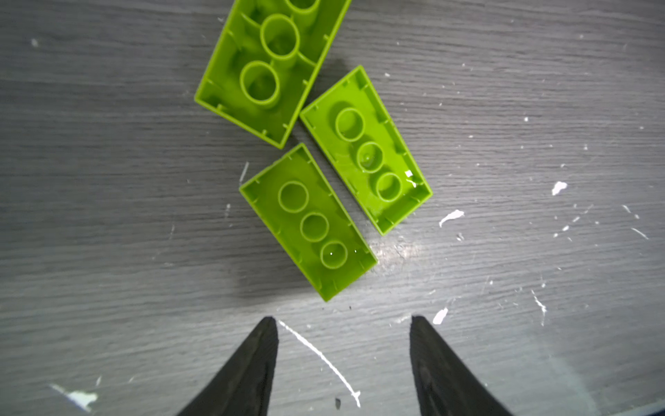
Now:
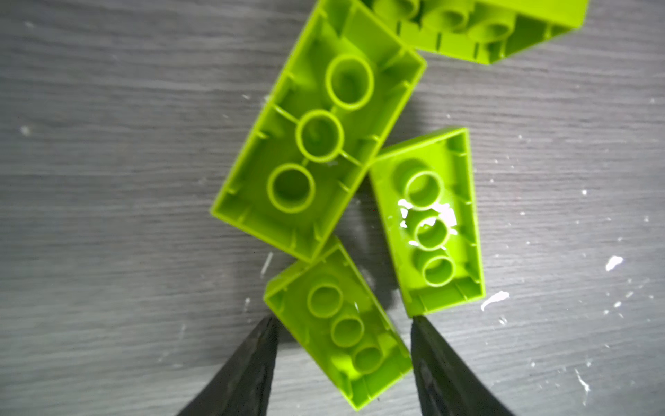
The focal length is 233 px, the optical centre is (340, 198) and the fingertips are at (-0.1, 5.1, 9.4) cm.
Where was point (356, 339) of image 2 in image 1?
[323, 235]
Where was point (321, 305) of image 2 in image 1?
[290, 203]
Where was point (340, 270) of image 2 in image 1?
[305, 169]
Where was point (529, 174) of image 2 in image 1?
[474, 100]
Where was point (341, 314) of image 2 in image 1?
[308, 210]
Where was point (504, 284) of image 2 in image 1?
[458, 202]
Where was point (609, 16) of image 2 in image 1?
out of view
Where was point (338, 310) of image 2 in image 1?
[305, 207]
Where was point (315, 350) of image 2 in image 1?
[287, 242]
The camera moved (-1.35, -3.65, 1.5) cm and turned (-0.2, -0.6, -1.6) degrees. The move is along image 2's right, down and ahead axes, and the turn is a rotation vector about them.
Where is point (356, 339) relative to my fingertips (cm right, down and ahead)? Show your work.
Same point in image 1: (323, 235)
Lens distortion: small
Corrected for the turn = (323, 235) rotated by (0.2, 0.6, 1.6) degrees = (324, 234)
Disparity in y = 234 - 339 = -105 px
Pixels from centre = 234 - 198 = 36 px
Depth = (focal length × move down - pixels from centre × move ahead) / disparity = (233 × (-3.65) - 36 × 1.5) / (-105) = (-850.45 - 54) / (-105) = -904.45 / (-105) = 8.6 cm
Right of the camera ≈ 0.6 cm
Down from the camera ≈ 4.9 cm
From the fingertips = (right, down, depth) - fingertips = (0.6, 4.9, 8.6) - (-0.1, 5.1, 9.4) = (0.7, -0.2, -0.8) cm
Between the fingers? yes
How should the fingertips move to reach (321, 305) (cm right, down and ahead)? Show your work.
Same point in image 1: (290, 203)
Lens distortion: small
Corrected for the turn = (290, 203) rotated by (0.2, 0.6, 1.6) degrees = (292, 201)
Disparity in y = 201 - 305 = -104 px
Pixels from centre = 201 - 198 = 3 px
Depth = (focal length × move down - pixels from centre × move ahead) / disparity = (233 × (-3.65) - 3 × 1.5) / (-104) = (-850.45 - 4.5) / (-104) = -854.95 / (-104) = 8.2 cm
Right of the camera ≈ -0.7 cm
Down from the camera ≈ 3.5 cm
From the fingertips = (right, down, depth) - fingertips = (-0.7, 3.5, 8.2) - (-0.1, 5.1, 9.4) = (-0.6, -1.6, -1.2) cm
Between the fingers? no
